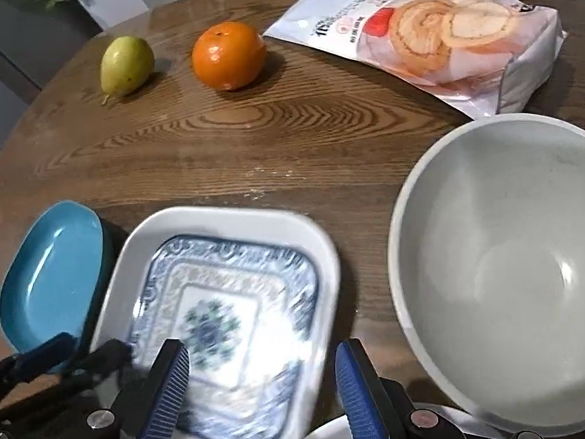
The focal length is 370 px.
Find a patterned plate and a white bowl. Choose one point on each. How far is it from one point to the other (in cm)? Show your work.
Patterned plate: at (241, 303), depth: about 21.2 cm
White bowl: at (533, 275), depth: about 15.8 cm
Difference in the image plane: about 15.5 cm
Depth difference = 21.2 - 15.8 = 5.4 cm
Distance = sqrt(difference in the image plane^2 + depth difference^2) = sqrt(15.5^2 + 5.4^2) = 16.4 cm
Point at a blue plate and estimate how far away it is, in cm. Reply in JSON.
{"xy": [53, 286], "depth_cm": 28.0}
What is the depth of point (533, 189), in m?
0.15
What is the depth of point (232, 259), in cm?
22.5
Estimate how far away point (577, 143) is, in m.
0.13
